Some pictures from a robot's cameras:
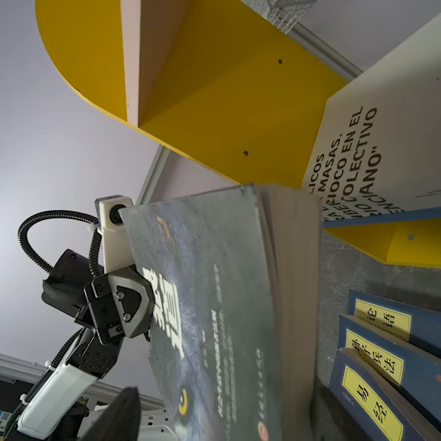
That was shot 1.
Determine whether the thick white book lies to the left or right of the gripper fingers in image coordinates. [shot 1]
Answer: right
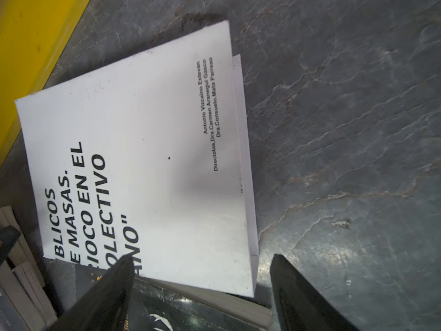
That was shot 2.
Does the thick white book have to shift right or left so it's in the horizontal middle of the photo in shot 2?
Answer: right
